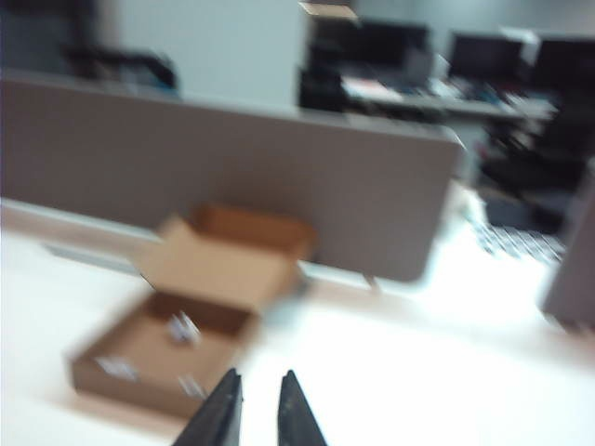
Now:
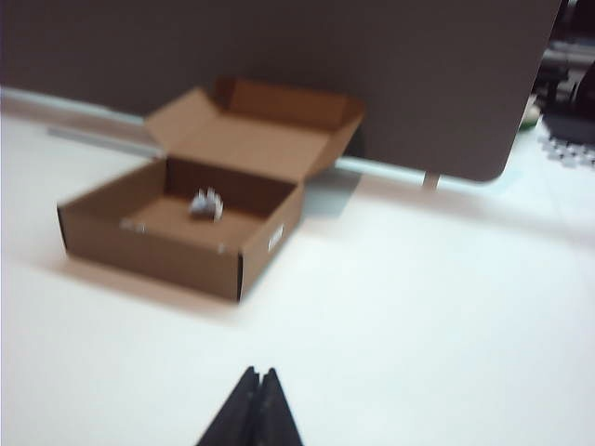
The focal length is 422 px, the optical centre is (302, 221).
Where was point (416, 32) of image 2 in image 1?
[354, 180]
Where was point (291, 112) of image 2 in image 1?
[258, 236]
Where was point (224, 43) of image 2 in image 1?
[202, 178]
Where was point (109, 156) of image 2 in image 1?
[104, 277]
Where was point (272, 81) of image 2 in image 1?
[242, 207]
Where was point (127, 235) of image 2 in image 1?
[127, 384]
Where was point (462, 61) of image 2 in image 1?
[391, 202]
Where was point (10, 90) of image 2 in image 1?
[11, 201]
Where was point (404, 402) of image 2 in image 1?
out of view
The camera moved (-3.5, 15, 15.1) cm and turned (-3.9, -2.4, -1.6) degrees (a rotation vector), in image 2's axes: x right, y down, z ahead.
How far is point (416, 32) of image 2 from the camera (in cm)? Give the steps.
Match in image 1: (354, 180)
Lens distortion: small
Corrected for the turn = (354, 180) rotated by (3.9, 2.4, 1.6) degrees = (374, 152)
Disparity in y = 152 - 32 = 120 px
Pixels from centre = 152 - 221 = -69 px
Depth = (focal length * move down - pixels from centre * move ahead) / disparity = (422 * 15 - (-69) * 15.1) / 120 = (6330 - (-1041.9)) / 120 = 7371.9 / 120 = 61.4 cm
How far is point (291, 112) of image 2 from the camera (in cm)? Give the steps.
Match in image 1: (258, 236)
Lens distortion: small
Corrected for the turn = (258, 236) rotated by (3.9, 2.4, 1.6) degrees = (276, 206)
Disparity in y = 206 - 112 = 94 px
Pixels from centre = 206 - 221 = -15 px
Depth = (focal length * move down - pixels from centre * move ahead) / disparity = (422 * 15 - (-15) * 15.1) / 94 = (6330 - (-226.5)) / 94 = 6556.5 / 94 = 69.8 cm
